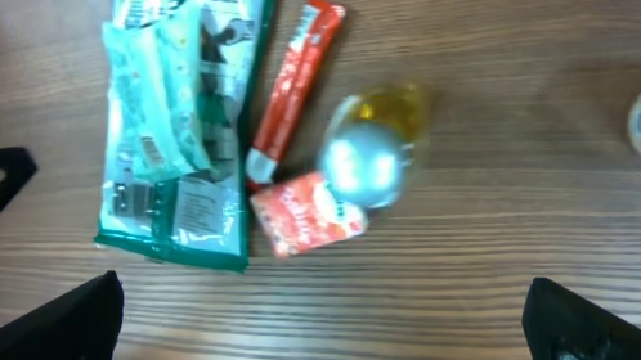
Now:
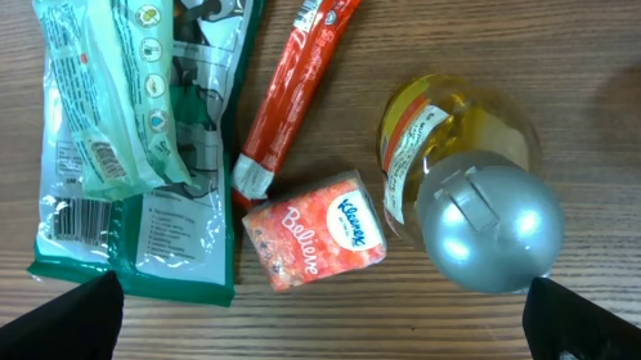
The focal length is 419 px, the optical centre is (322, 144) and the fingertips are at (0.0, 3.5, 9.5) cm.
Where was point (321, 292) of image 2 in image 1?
[318, 264]
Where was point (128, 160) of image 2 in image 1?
[165, 150]
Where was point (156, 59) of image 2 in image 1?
[186, 74]
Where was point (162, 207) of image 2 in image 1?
[193, 190]
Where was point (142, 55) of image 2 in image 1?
[175, 71]
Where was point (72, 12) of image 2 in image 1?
[129, 42]
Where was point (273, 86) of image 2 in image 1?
[275, 94]
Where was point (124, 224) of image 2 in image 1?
[164, 203]
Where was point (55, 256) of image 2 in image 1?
[114, 230]
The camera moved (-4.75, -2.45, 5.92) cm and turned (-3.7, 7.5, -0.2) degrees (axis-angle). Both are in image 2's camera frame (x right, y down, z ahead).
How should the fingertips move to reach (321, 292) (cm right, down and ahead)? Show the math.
Same point in image 1: (318, 264)
Lens distortion: small
Without the rotation = (318, 264) rotated by (3.7, -7.5, 0.2) degrees = (263, 236)
Shift in x = 263 − 321 = -58 px
Pixels from centre = 263 − 322 = -59 px
Depth = (focal length × move right − pixels from centre × move ahead) ÷ shift = (419 × (-4.75) − (-59) × 5.92) ÷ (-58) = (-1990.25 − (-349.28)) ÷ (-58) = -1640.97 ÷ (-58) = 28.3 cm
Right of the camera = (x − centre x) × depth ÷ focal length = (321 − 322) × 28.3 ÷ 419 = -0.1 cm
Down from the camera = (y − centre y) × depth ÷ focal length = (292 − 144) × 28.3 ÷ 419 = 10.0 cm
From the fingertips = (right, down, depth) − fingertips = (-0.1, 10.0, 28.3) − (0.0, 3.5, 9.5) = (-0.1, 6.5, 18.8) cm
If I closed now, would that point be between the fingertips? no
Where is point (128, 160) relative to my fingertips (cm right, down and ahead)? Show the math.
Same point in image 1: (165, 150)
Lens distortion: small
Without the rotation = (165, 150) rotated by (3.7, -7.5, 0.2) degrees = (99, 122)
Shift in y = 122 − 160 = -38 px
Pixels from centre = 122 − 144 = -22 px
Depth = (focal length × move down − pixels from centre × move ahead) ÷ shift = (419 × (-2.45) − (-22) × 5.92) ÷ (-38) = (-1026.55 − (-130.24)) ÷ (-38) = -896.31 ÷ (-38) = 23.6 cm
Right of the camera = (x − centre x) × depth ÷ focal length = (128 − 322) × 23.6 ÷ 419 = -10.9 cm
Down from the camera = (y − centre y) × depth ÷ focal length = (160 − 144) × 23.6 ÷ 419 = 0.9 cm
From the fingertips = (right, down, depth) − fingertips = (-10.9, 0.9, 23.6) − (0.0, 3.5, 9.5) = (-10.9, -2.6, 14.1) cm
If I closed now, would that point be between the fingertips? no
